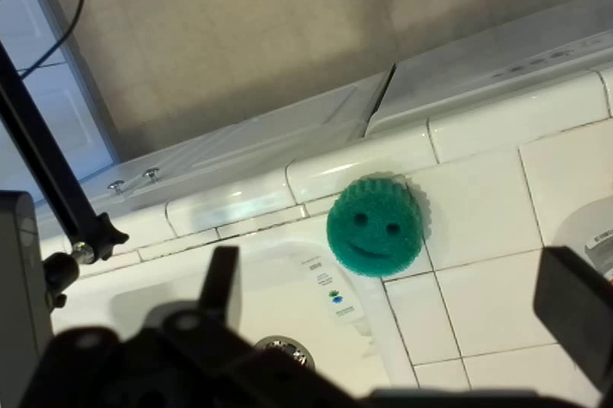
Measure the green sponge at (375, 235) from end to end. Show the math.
True span ≈ 10.0 cm
Endpoints: (375, 178), (375, 276)
Apparent span = 276 − 178 = 98 px
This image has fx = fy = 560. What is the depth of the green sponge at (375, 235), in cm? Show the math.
Distance = focal length × true span ÷ apparent span = 560 × 10.0 ÷ 98 = 57.1 cm
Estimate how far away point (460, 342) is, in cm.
62.2
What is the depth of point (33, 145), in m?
0.447
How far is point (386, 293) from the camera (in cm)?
62.1
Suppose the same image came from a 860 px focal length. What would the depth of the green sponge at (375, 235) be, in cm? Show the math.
Distance = focal length × true span ÷ apparent span = 860 × 10.0 ÷ 98 = 87.8 cm
